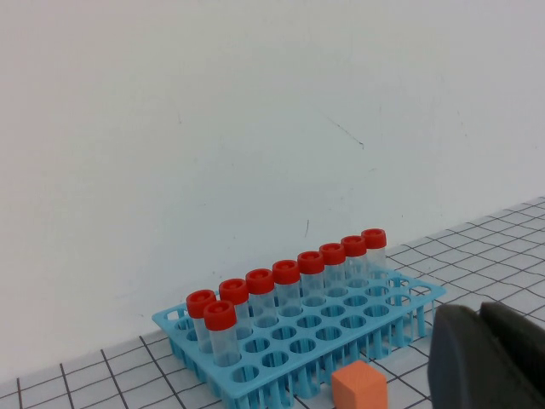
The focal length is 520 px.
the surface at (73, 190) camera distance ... 612 mm
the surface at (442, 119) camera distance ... 894 mm
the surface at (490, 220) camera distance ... 976 mm
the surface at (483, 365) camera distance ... 85 mm
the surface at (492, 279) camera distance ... 722 mm
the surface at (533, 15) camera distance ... 957 mm
